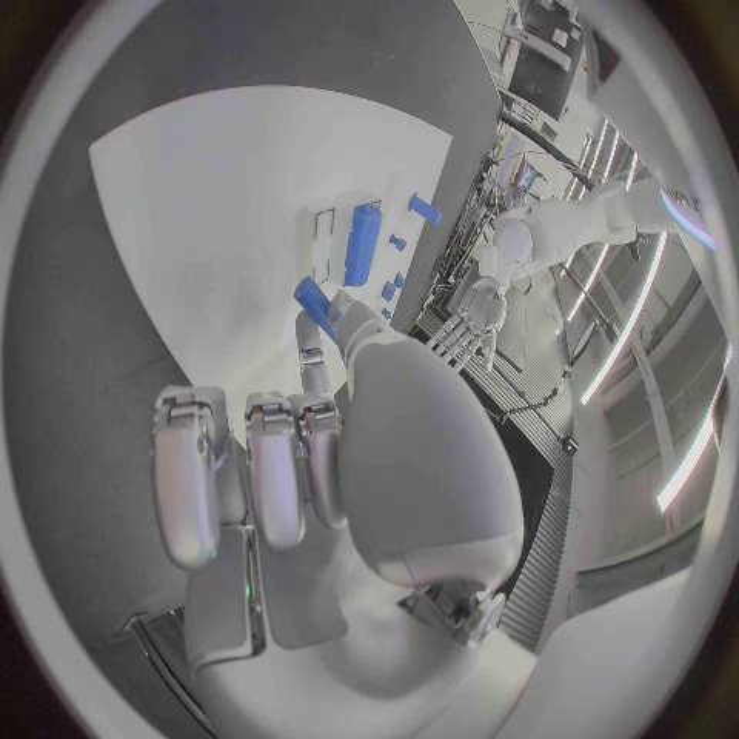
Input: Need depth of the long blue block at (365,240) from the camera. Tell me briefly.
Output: From the viewpoint of this photo, the long blue block at (365,240) is 17 cm away.
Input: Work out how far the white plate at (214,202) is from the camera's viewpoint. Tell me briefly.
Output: From where the picture was taken, the white plate at (214,202) is about 8 cm away.
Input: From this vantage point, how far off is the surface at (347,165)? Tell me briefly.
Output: The estimated depth of the surface at (347,165) from the camera is 13 cm.
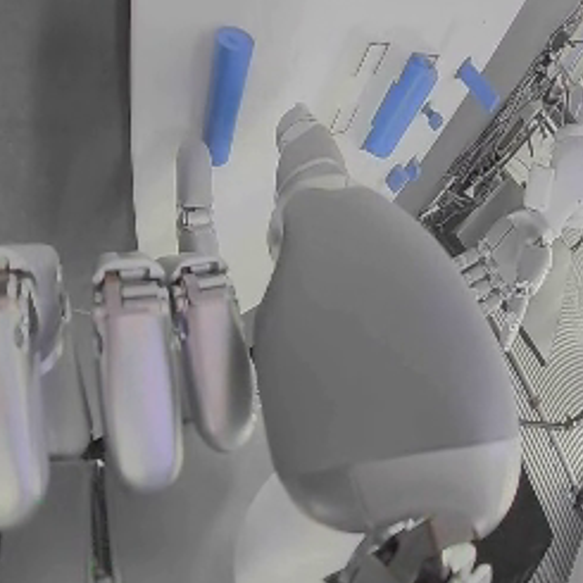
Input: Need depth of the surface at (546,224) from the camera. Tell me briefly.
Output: From the viewpoint of this photo, the surface at (546,224) is 34 cm away.
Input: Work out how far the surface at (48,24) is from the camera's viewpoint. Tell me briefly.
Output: From where the picture was taken, the surface at (48,24) is about 7 cm away.
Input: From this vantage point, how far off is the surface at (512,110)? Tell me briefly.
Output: The estimated depth of the surface at (512,110) from the camera is 58 cm.
